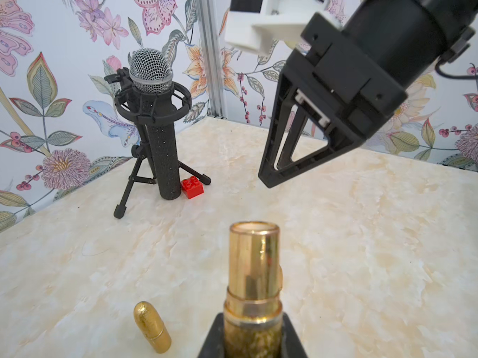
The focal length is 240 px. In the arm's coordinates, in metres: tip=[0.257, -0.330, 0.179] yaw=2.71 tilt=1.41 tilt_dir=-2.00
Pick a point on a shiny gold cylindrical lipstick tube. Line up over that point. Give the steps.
Shiny gold cylindrical lipstick tube: at (253, 317)
Going straight down, the gripper lands at: (253, 326)
Offset right in the picture: about 0.001 m
Offset up in the picture: about -0.010 m (as if seen from straight overhead; perspective puts the point's pixel above the landing spot)
Picture right, in the arm's axes = (cos(yaw), sin(yaw)) = (cos(2.71), sin(2.71)) = (-0.908, 0.418)
Picture up, in the arm's axes = (-sin(yaw), cos(yaw)) = (-0.418, -0.908)
Move = offset right * picture right + offset up * picture up = 0.001 * (-0.908, 0.418) + (-0.010) * (-0.418, -0.908) = (0.003, 0.009) m
New position = tip + move = (0.257, -0.330) + (0.003, 0.009) = (0.260, -0.321) m
Distance to move = sqrt(0.003^2 + 0.009^2) = 0.009 m
Lined up to begin with (within 0.02 m)? 0.009 < 0.02, so yes
